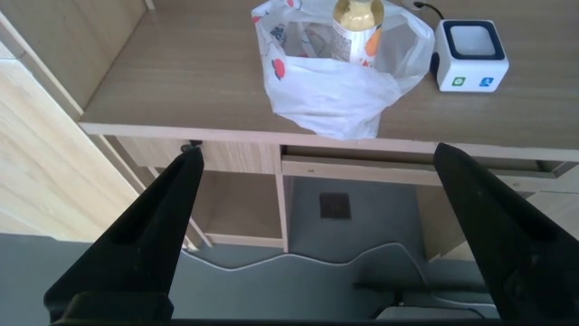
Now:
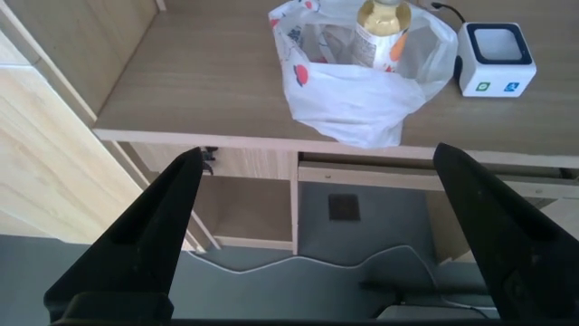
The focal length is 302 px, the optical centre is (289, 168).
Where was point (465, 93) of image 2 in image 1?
[442, 88]
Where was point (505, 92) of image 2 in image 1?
[480, 87]
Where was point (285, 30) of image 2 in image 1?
[267, 27]
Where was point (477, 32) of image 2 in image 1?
[452, 29]
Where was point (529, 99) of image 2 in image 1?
[504, 93]
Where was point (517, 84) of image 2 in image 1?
[491, 79]
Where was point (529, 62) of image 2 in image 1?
[502, 57]
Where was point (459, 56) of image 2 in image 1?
[436, 52]
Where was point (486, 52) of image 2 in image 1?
[461, 48]
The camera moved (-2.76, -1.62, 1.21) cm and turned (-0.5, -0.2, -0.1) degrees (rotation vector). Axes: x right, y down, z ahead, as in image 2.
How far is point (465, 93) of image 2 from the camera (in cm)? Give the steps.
Same point in image 1: (442, 88)
Lens distortion: small
Corrected for the turn = (442, 88) rotated by (0.5, 0.2, 0.1) degrees = (444, 85)
Disparity in x = 444 - 465 = -21 px
Pixels from centre = 444 - 289 = 155 px
Depth = (focal length * move right - pixels from centre * move ahead) / disparity = (302 * (-2.76) - 155 * 1.21) / (-21) = (-833.52 - 187.55) / (-21) = -1021.07 / (-21) = 48.6 cm
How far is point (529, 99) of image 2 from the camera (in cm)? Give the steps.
Same point in image 1: (504, 93)
Lens distortion: small
Corrected for the turn = (504, 93) rotated by (0.5, 0.2, 0.1) degrees = (506, 90)
Disparity in x = 506 - 529 = -23 px
Pixels from centre = 506 - 289 = 217 px
Depth = (focal length * move right - pixels from centre * move ahead) / disparity = (302 * (-2.76) - 217 * 1.21) / (-23) = (-833.52 - 262.57) / (-23) = -1096.09 / (-23) = 47.7 cm
